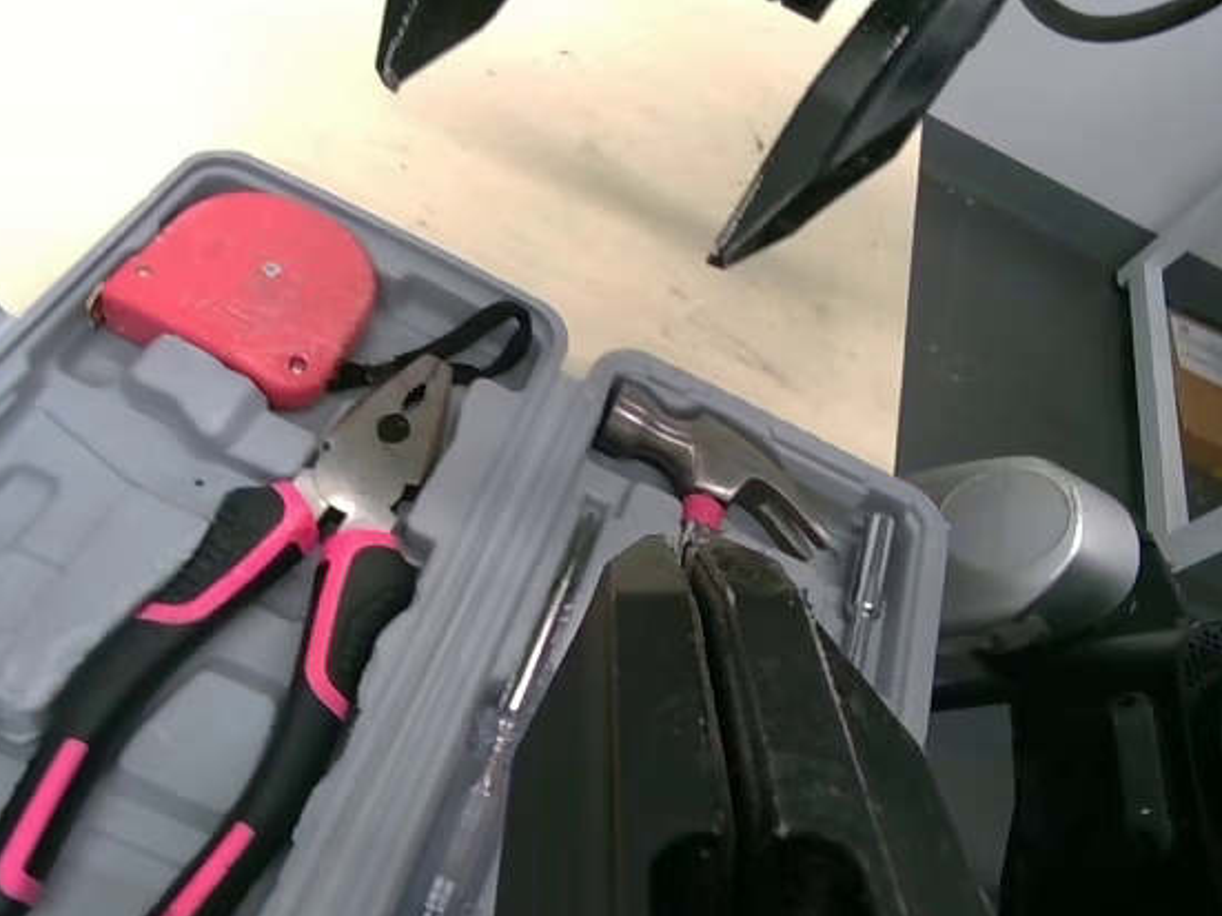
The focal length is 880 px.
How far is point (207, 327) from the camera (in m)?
0.212
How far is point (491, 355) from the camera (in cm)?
25.0
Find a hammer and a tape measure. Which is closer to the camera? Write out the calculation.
Hammer: pixel (701, 451), depth ≈ 24.8 cm
Tape measure: pixel (238, 293), depth ≈ 22.0 cm
Depths: 22.0 < 24.8
Closer to the camera: tape measure
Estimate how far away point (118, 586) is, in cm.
18.3
